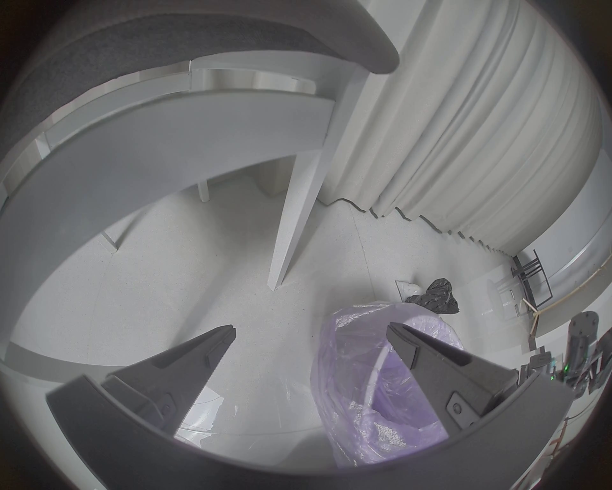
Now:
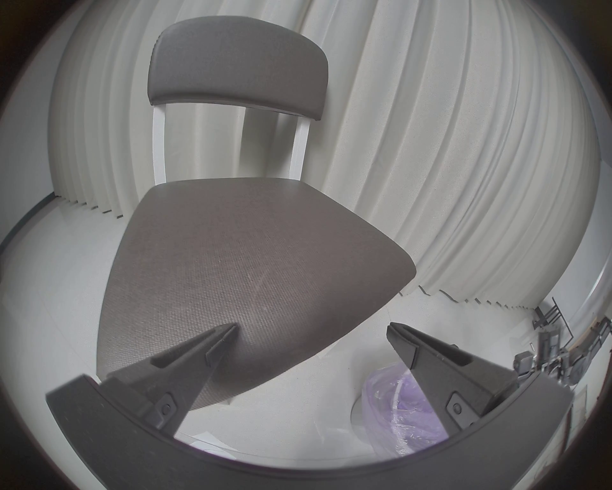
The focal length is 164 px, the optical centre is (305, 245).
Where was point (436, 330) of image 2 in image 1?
[418, 261]
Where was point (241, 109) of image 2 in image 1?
out of view
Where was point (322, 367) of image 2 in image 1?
[264, 312]
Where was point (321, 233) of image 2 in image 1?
out of view
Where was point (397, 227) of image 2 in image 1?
[365, 115]
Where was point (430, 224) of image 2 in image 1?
[412, 117]
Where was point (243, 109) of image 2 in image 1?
out of view
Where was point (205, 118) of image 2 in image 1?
out of view
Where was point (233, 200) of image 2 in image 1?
out of view
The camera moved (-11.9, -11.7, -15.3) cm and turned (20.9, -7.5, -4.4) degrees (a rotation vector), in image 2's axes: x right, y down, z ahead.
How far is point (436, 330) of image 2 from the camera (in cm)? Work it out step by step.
Match in image 1: (418, 261)
Lens distortion: too large to triangulate
Depth by eye ≈ 62.6 cm
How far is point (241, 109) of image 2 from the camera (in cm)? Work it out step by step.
Match in image 1: out of view, so can't triangulate
Depth by eye ≈ 40.1 cm
